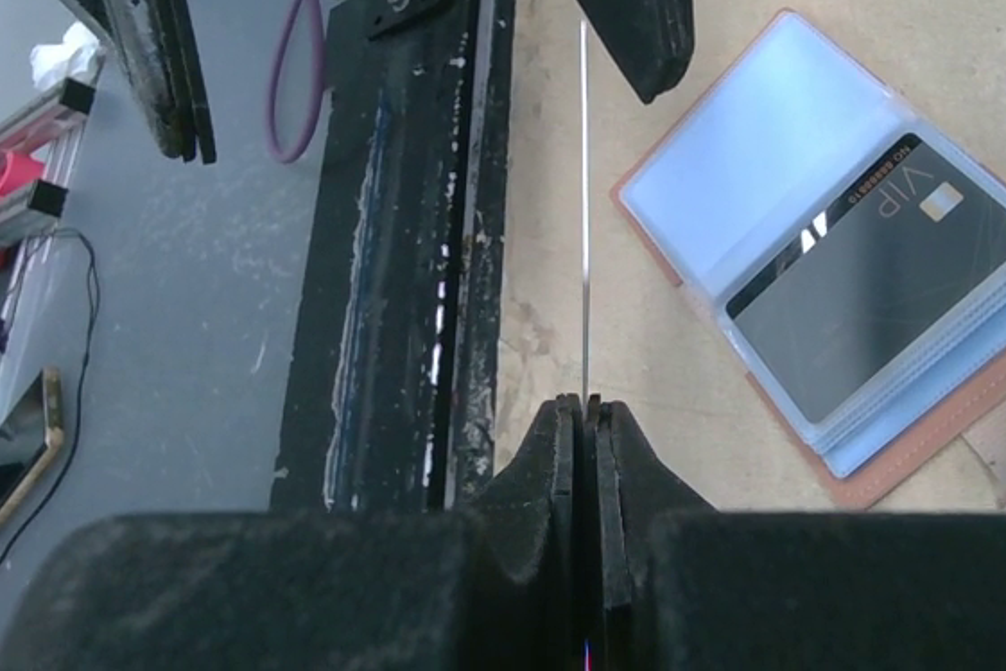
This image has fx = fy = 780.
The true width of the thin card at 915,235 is 5.2 centimeters.
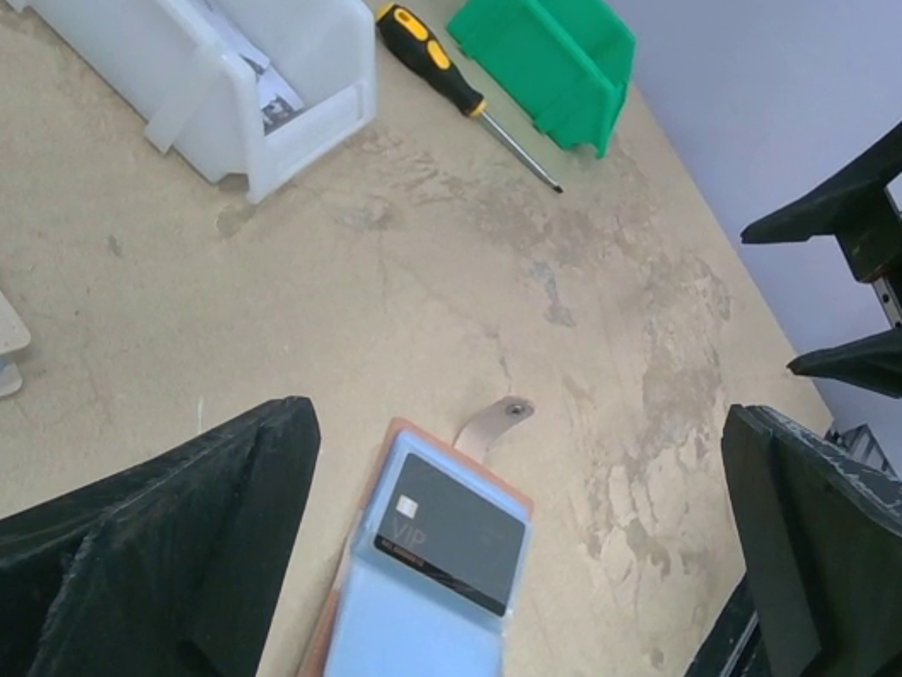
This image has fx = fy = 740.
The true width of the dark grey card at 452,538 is 5.1 centimeters.
